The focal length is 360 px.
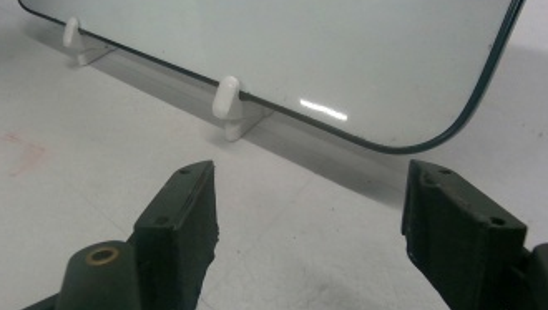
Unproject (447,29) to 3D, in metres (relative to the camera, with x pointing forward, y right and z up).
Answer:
(0.137, 0.066, 0.048)

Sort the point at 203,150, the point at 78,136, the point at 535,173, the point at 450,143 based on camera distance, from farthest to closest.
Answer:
1. the point at 78,136
2. the point at 203,150
3. the point at 450,143
4. the point at 535,173

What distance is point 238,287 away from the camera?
0.149m

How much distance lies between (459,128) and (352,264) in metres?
0.069

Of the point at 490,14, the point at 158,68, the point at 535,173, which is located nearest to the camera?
the point at 490,14

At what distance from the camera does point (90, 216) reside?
0.608 ft

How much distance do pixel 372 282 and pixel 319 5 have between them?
12.3cm

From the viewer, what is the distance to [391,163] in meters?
0.183

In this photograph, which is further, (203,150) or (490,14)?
(203,150)

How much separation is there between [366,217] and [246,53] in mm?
102

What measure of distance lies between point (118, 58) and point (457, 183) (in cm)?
28.3

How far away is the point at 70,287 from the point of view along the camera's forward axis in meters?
0.058

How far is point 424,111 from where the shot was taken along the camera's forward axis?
0.469 ft

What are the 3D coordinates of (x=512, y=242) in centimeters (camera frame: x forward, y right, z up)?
(6.7, 4.5, -1.7)

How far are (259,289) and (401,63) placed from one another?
109mm

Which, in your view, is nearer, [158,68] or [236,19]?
[236,19]

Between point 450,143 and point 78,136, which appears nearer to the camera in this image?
point 450,143

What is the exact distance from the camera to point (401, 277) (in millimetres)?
142

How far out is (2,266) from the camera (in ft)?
0.560

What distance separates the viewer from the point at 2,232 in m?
0.185

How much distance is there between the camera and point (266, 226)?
0.168 m

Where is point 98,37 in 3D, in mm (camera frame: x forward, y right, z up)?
(265, -127, 86)

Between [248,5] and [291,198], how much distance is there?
0.101m
